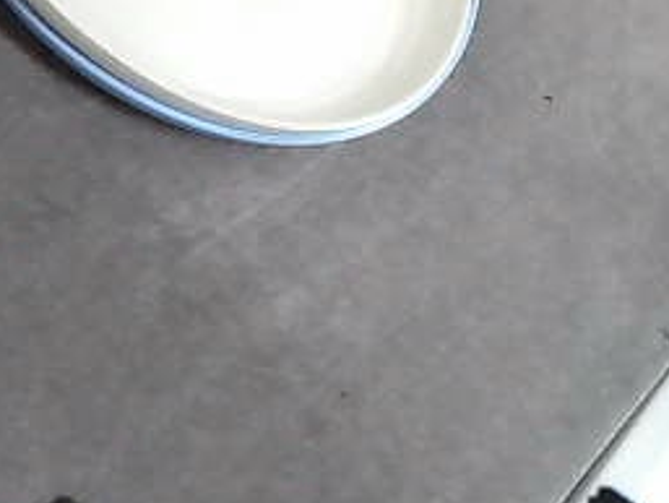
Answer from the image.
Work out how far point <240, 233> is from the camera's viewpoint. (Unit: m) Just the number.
0.380
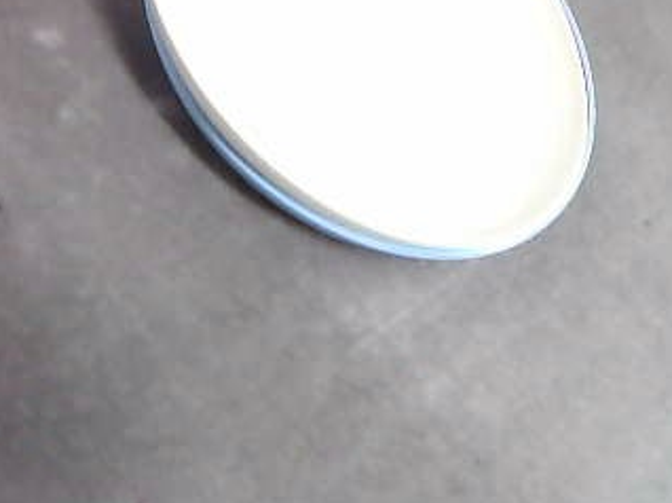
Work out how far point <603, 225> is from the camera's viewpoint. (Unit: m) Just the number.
0.447
